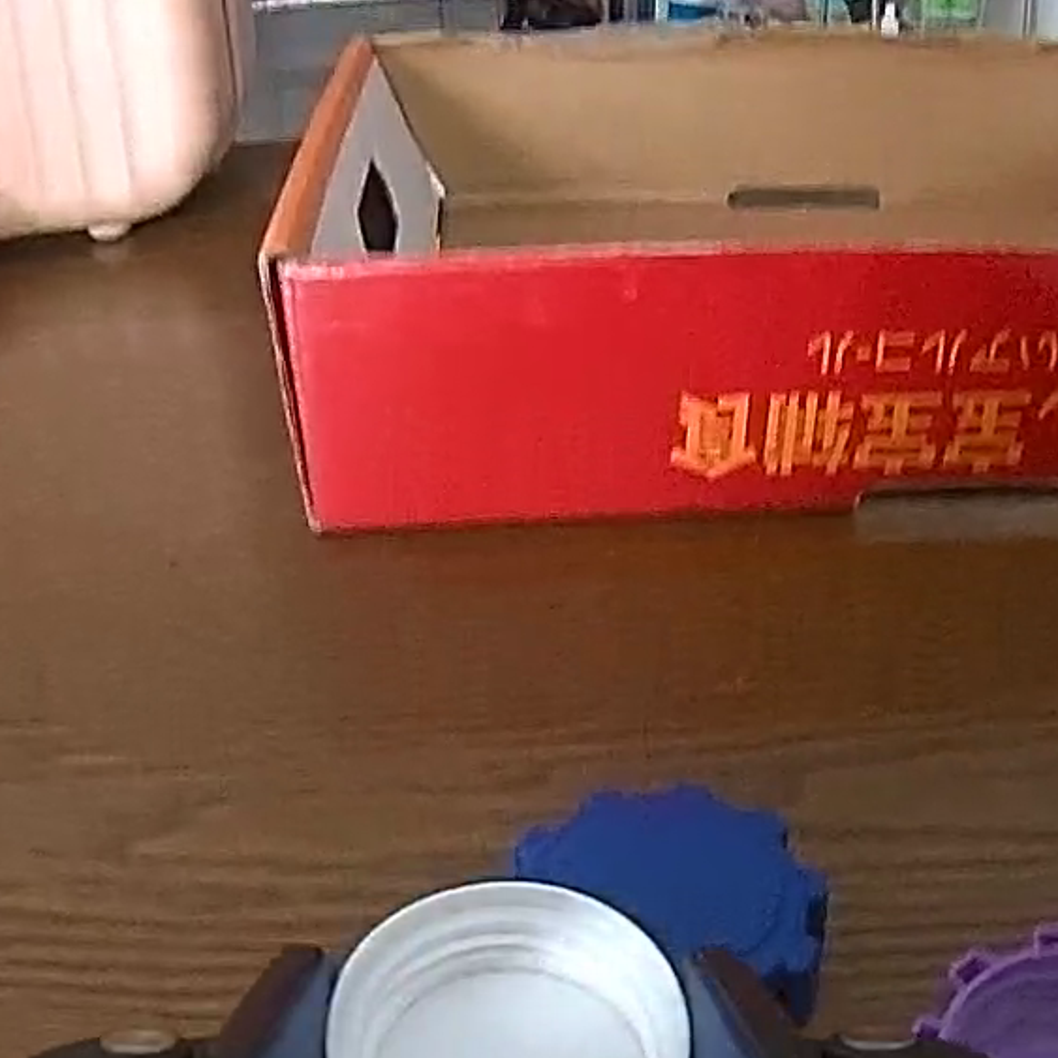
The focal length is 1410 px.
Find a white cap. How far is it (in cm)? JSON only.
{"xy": [504, 1042], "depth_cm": 13.8}
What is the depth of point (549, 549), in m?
0.328
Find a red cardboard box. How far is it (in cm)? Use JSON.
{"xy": [609, 269], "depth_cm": 29.2}
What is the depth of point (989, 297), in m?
0.295
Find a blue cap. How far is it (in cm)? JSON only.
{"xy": [703, 872], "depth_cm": 22.3}
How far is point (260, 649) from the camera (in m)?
0.304
